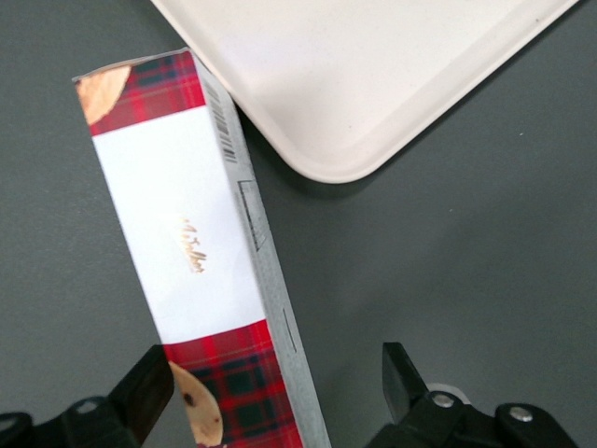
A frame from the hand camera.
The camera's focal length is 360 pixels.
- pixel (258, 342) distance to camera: 121mm.
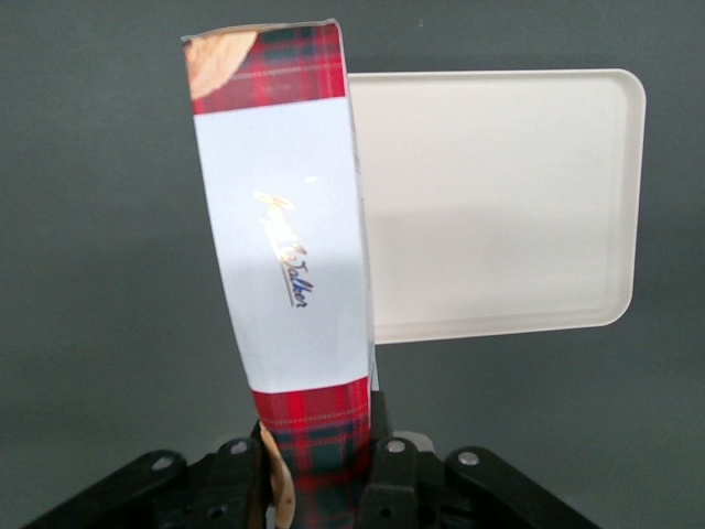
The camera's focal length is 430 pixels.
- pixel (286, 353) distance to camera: 110mm.
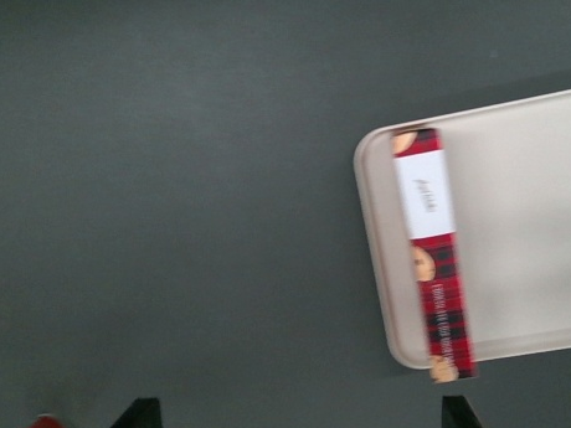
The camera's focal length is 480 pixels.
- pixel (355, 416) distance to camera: 534mm.
